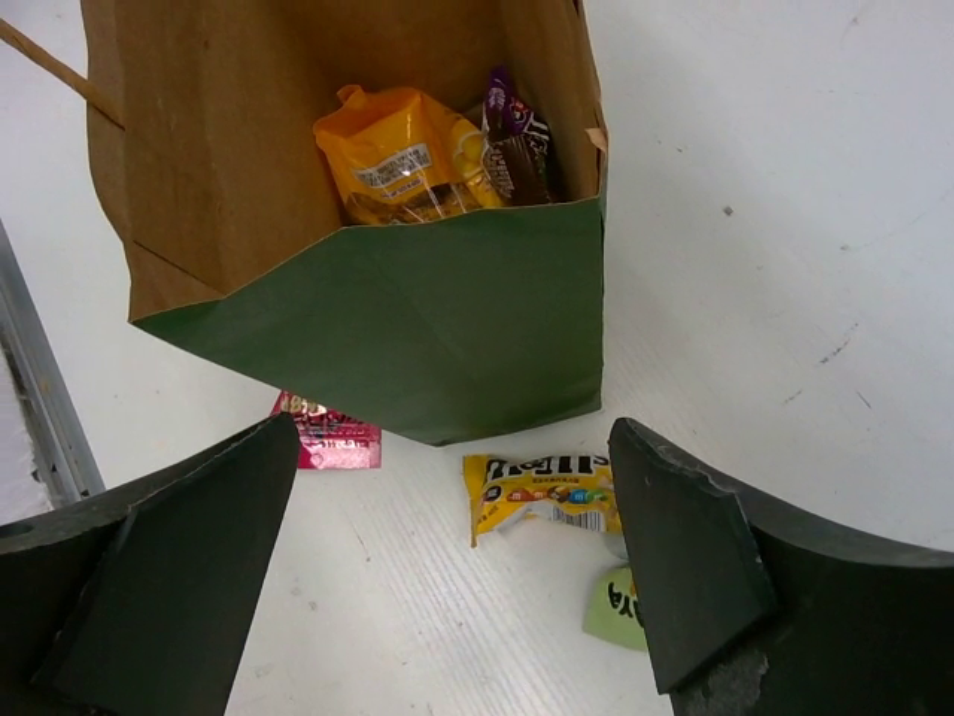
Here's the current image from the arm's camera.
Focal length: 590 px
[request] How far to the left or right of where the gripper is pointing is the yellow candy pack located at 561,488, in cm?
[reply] 5.2 centimeters right
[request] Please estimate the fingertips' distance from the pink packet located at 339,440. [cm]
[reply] around 26.9 centimeters
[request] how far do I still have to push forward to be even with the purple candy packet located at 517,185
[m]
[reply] around 0.188 meters
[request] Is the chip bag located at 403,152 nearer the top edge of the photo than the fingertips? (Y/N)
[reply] Y
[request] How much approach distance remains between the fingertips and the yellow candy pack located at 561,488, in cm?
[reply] around 7.1 centimeters
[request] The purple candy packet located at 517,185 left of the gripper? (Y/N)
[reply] N
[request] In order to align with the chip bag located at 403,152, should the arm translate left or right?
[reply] left
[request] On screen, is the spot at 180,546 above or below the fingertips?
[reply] below
